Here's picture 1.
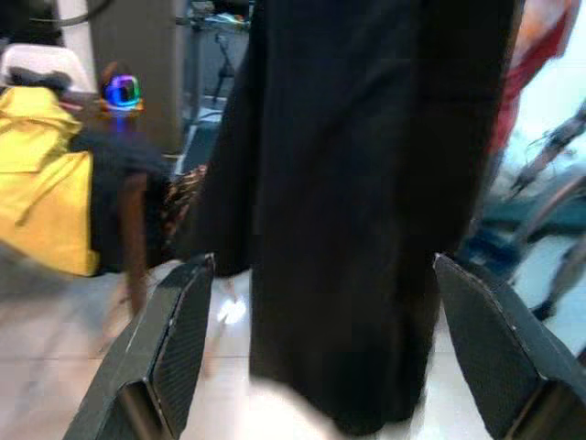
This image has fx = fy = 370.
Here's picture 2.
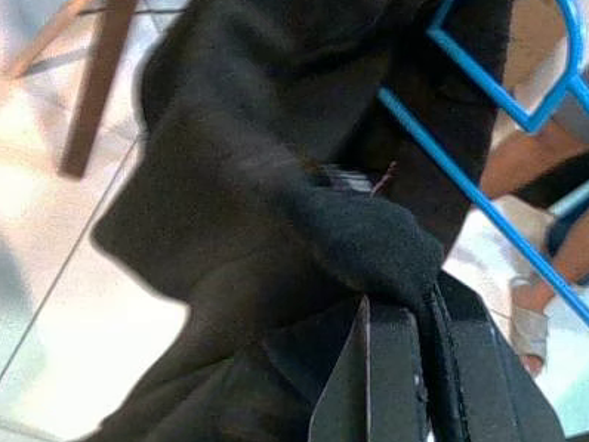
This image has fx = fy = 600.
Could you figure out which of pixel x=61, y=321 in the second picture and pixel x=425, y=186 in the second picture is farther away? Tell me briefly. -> Pixel x=61, y=321 in the second picture.
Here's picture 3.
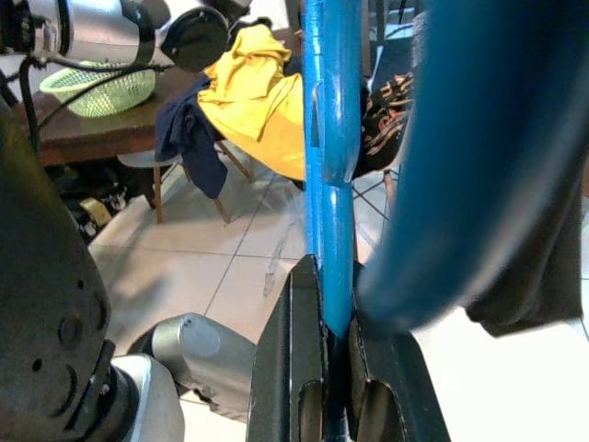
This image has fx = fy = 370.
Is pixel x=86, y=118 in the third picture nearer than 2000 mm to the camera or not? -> Yes
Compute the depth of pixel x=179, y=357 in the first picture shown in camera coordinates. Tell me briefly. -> I'd estimate 80 mm.
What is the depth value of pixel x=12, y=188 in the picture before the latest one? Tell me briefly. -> I'd say 1077 mm.
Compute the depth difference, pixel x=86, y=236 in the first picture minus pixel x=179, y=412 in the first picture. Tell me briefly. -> It's 624 mm farther away.
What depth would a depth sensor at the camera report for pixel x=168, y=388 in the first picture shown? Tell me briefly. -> 74 mm.
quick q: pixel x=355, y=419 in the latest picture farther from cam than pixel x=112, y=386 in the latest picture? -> No
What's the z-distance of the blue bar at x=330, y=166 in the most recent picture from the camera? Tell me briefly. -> It's about 73 mm away.
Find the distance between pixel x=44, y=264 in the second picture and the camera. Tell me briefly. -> Somewhere near 1034 mm.
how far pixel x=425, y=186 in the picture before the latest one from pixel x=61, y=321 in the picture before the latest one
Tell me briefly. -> Around 908 mm.
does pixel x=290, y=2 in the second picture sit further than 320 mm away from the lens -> No
